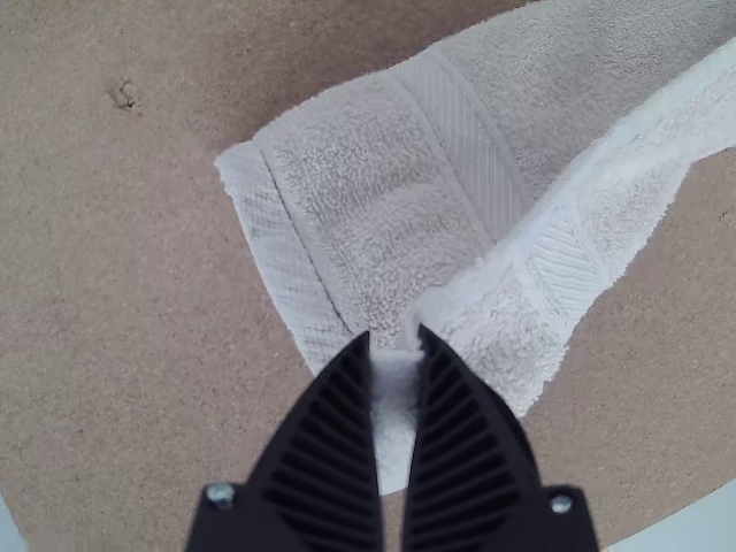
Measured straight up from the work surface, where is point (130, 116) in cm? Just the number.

0.0

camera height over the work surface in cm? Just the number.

24.4

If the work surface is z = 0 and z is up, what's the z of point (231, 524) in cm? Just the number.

16.9

